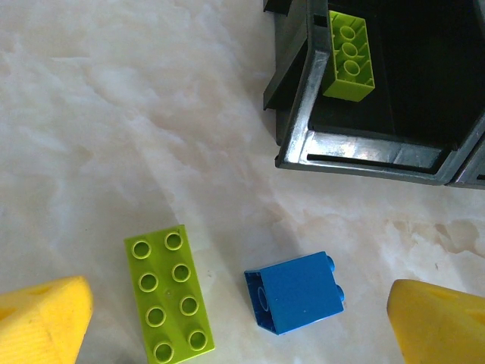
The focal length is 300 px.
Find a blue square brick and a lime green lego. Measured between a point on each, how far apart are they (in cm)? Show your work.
Blue square brick: at (293, 293), depth ≈ 14.9 cm
Lime green lego: at (177, 335), depth ≈ 13.9 cm
Offset in the image plane ≈ 5.9 cm
Depth offset = 14.9 - 13.9 = 1.0 cm
Total distance = √(offset in the image plane² + depth offset²) = √(5.9² + 1.0²) = 6.0 cm
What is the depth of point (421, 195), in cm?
22.5
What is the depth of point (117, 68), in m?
0.197
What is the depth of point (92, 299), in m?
0.156
